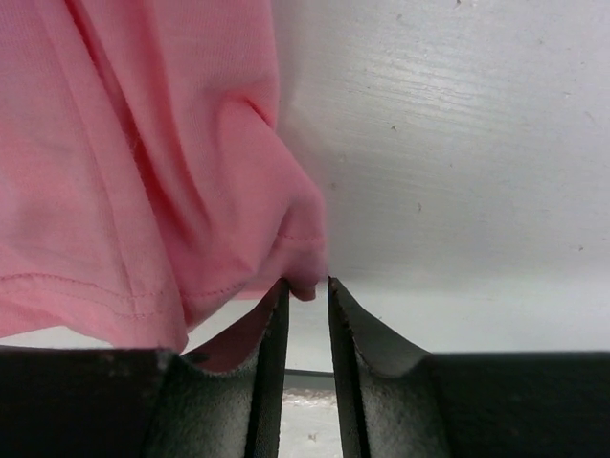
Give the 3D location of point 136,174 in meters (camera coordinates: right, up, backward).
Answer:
(-0.053, 0.017, -0.119)

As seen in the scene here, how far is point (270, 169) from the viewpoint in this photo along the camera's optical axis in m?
0.122

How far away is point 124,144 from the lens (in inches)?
4.51

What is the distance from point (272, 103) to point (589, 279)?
0.149m

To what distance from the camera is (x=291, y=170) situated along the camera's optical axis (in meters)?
0.122

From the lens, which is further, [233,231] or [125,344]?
[125,344]

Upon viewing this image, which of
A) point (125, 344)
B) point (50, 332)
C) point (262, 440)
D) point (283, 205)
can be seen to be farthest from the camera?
point (50, 332)

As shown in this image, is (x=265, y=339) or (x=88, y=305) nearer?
(x=265, y=339)

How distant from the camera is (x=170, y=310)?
0.468ft

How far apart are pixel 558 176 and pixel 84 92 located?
0.152 m

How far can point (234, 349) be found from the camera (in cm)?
8.3

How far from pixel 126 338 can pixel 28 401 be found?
13.3 cm

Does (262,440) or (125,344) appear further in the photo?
(125,344)

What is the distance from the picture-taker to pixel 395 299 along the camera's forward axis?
16.2 cm

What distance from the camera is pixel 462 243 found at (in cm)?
14.4

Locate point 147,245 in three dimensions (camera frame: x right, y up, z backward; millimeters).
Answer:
(-54, -6, -130)

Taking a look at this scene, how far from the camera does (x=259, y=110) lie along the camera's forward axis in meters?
0.114

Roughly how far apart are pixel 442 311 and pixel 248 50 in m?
0.132

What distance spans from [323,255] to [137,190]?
0.225ft

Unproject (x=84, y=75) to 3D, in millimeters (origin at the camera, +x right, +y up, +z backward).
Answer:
(-60, 42, -104)

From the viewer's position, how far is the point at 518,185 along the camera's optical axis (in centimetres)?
12.9

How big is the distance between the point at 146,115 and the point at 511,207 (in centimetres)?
12.6

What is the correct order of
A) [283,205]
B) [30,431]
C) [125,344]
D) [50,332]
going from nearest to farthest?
[30,431]
[283,205]
[125,344]
[50,332]
